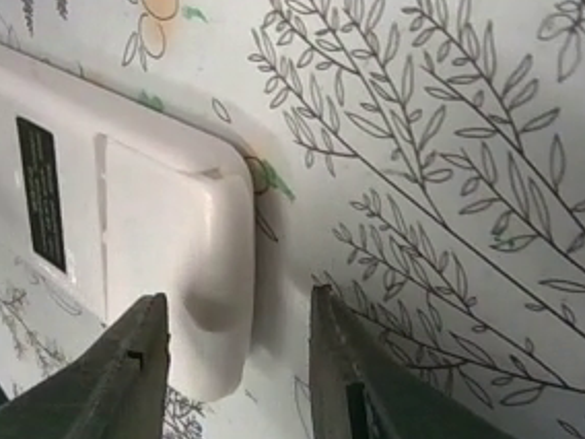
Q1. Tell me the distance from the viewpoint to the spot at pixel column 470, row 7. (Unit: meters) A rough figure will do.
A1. About 0.12 m

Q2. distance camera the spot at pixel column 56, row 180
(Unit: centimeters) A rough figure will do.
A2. About 18 cm

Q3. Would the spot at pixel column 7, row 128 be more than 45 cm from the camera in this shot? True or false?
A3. False

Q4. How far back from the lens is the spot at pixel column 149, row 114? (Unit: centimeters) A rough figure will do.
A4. About 17 cm

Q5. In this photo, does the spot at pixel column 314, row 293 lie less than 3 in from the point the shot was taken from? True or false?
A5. False

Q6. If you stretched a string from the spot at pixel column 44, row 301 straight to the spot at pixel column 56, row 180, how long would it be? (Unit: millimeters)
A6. About 83 mm

